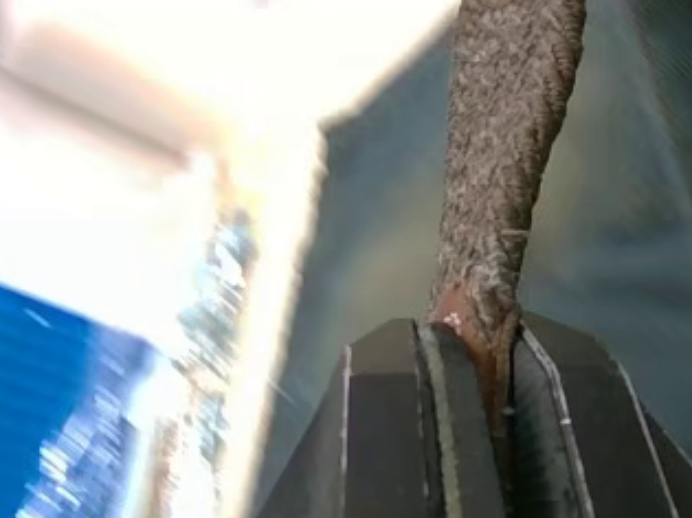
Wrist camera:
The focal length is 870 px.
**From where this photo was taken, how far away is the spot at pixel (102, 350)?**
Roughly 51.5 centimetres.

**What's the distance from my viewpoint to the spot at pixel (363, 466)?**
Roughly 6.4 centimetres.

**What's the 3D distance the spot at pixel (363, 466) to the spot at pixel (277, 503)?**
Roughly 0.7 centimetres.

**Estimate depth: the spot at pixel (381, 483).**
Roughly 6.2 centimetres.

